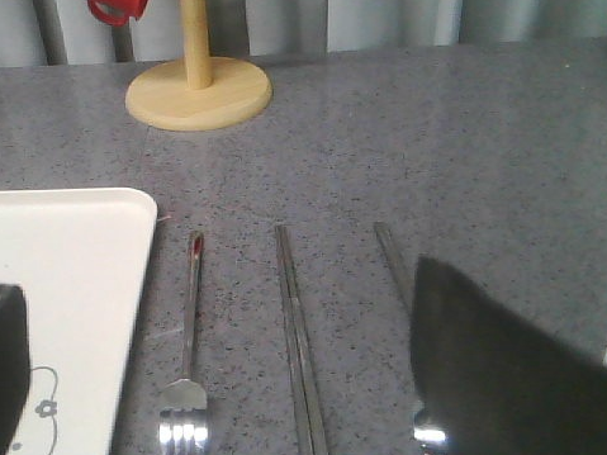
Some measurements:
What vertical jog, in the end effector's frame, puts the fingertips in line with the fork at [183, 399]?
Down by 16.6 cm.
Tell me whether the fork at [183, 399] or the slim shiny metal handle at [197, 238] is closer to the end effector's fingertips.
The fork.
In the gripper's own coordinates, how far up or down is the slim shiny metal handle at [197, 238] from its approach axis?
Down by 14.3 cm.
